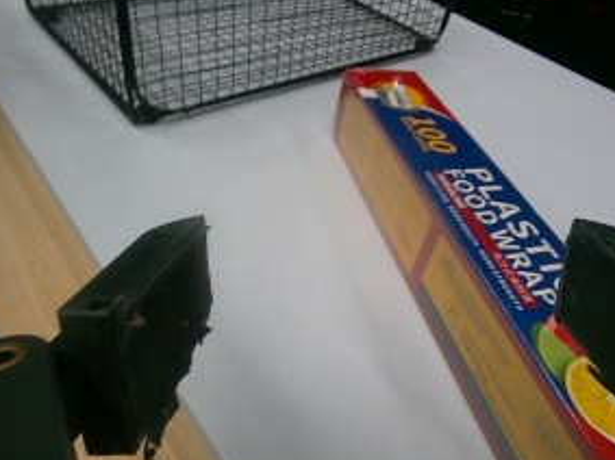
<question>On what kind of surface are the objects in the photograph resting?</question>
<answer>The objects are resting on a flat white surface with a light wood-coloured area along its left side.</answer>
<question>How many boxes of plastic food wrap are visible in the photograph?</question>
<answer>One box</answer>
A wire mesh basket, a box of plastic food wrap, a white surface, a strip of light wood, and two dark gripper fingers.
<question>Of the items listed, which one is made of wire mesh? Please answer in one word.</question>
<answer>Basket</answer>
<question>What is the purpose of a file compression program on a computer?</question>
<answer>A file compression program reduces the size of files so that they occupy less storage space and can be transferred more quickly.</answer>
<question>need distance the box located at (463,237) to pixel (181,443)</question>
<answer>about 0.145 metres</answer>
